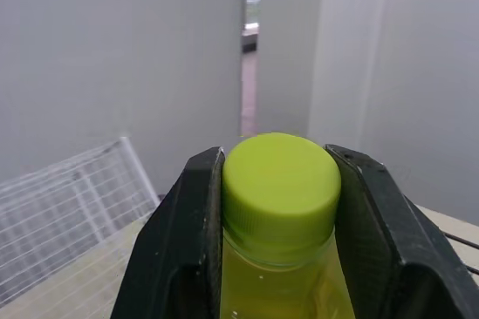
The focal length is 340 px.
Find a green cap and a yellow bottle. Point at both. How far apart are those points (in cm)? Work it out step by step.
Green cap: pixel (281, 179), depth ≈ 8.1 cm
Yellow bottle: pixel (283, 279), depth ≈ 8.7 cm
Difference in the image plane ≈ 2.7 cm
Depth difference = 8.7 - 8.1 = 0.6 cm
Distance = √(difference in the image plane² + depth difference²) = √(2.7² + 0.6²) = 2.8 cm
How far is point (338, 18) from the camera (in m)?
0.871
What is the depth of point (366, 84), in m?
1.043
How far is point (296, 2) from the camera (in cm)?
85.5
